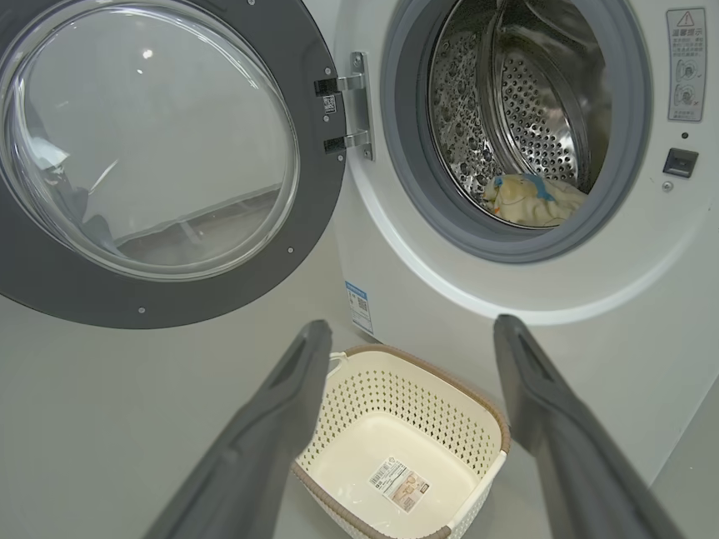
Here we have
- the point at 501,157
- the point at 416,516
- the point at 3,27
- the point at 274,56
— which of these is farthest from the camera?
the point at 501,157

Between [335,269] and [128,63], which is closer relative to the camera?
[128,63]

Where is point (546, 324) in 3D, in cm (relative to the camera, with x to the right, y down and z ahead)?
(22.2, 6.6, 46.8)

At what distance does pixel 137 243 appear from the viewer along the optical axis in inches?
18.55

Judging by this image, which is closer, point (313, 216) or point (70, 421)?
point (313, 216)

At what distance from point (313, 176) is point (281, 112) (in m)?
0.095

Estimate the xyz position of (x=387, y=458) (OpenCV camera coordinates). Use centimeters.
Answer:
(4.4, 29.4, 63.6)

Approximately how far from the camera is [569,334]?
44.9 centimetres

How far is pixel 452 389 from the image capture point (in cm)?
57.4

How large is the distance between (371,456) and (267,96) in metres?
0.527

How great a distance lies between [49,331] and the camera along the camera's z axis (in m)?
1.054

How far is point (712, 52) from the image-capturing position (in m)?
0.260

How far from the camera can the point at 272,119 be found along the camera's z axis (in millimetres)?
497

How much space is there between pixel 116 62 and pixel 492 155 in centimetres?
53.4

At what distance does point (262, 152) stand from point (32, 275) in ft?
0.887

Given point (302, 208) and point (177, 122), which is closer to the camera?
point (177, 122)

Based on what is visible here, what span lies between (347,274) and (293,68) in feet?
1.291

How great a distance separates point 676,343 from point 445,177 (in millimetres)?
363

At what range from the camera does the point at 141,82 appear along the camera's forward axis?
0.420 metres

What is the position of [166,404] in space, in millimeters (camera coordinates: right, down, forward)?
(-355, 251, 808)

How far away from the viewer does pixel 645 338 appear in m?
0.378

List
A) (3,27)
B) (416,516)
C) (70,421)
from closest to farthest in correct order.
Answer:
(3,27), (416,516), (70,421)

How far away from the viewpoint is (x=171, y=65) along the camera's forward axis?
1.386 feet
